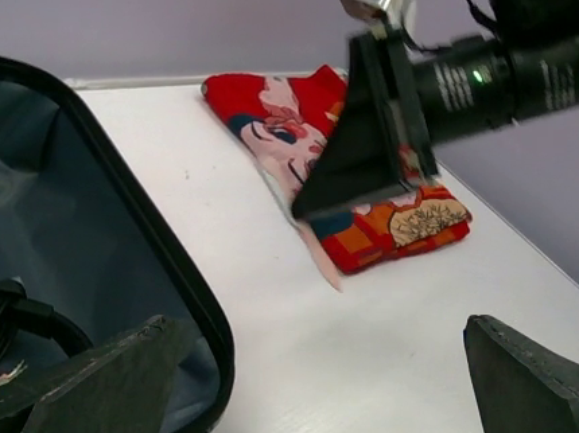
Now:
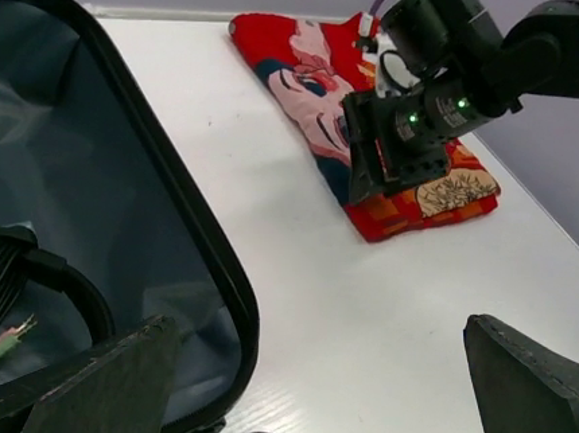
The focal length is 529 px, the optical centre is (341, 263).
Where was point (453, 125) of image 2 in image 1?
moved
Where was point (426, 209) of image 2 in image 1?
[399, 239]
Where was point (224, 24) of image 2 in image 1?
[197, 86]
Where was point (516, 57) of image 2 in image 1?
moved
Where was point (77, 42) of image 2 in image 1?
[57, 112]
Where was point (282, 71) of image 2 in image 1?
[253, 124]
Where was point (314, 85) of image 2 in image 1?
[284, 134]
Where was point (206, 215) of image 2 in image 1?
[181, 255]
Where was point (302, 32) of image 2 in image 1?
[270, 88]
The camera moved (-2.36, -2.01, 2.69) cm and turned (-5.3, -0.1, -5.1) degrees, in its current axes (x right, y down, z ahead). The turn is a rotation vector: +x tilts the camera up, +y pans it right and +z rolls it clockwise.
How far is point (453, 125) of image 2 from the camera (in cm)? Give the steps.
Match in image 1: it moved, so can't triangulate
Estimated depth ≈ 45.0 cm
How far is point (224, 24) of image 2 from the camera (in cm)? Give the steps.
Match in image 1: (197, 86)
Lens distortion: small
Corrected for the turn = (197, 86) rotated by (5.3, 0.1, 5.1) degrees = (212, 17)
Disparity in x = 212 − 224 = -12 px
Pixels from centre = 212 − 341 = -129 px
Depth = (focal length × move right − pixels from centre × move ahead) ÷ disparity = (529 × (-2.36) − (-129) × 2.69) ÷ (-12) = (-1248.44 − (-347.01)) ÷ (-12) = -901.43 ÷ (-12) = 75.1 cm
